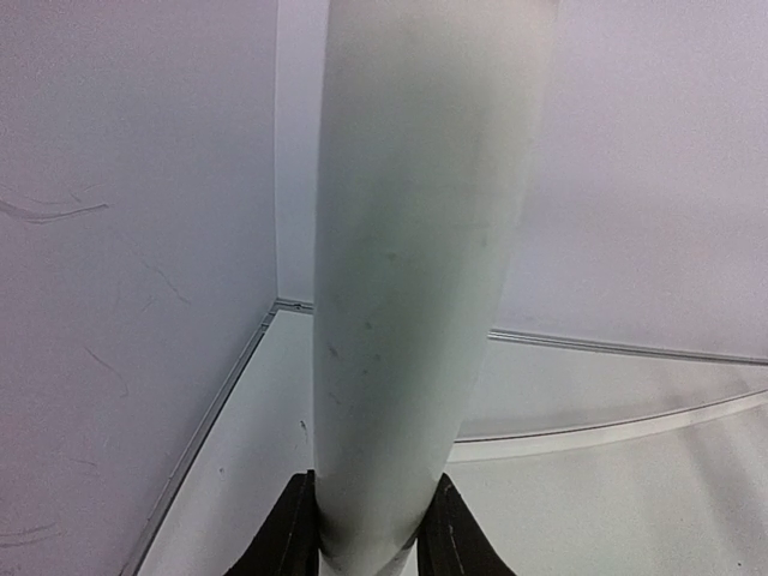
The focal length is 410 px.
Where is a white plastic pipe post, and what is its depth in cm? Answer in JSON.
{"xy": [436, 81], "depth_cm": 4.0}
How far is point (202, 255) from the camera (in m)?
0.374
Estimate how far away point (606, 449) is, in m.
0.384
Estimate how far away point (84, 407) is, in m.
0.219
